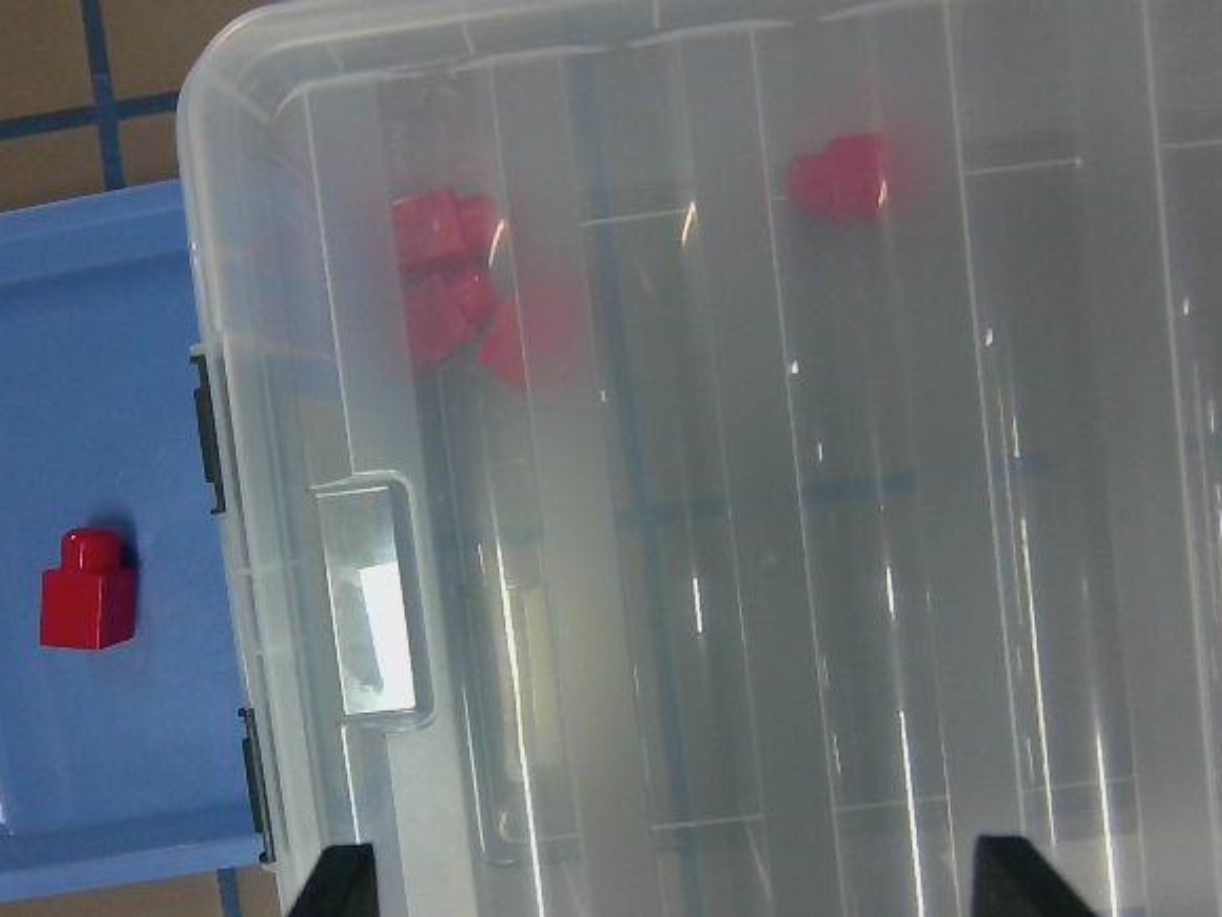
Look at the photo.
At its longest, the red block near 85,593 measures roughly 6 centimeters.
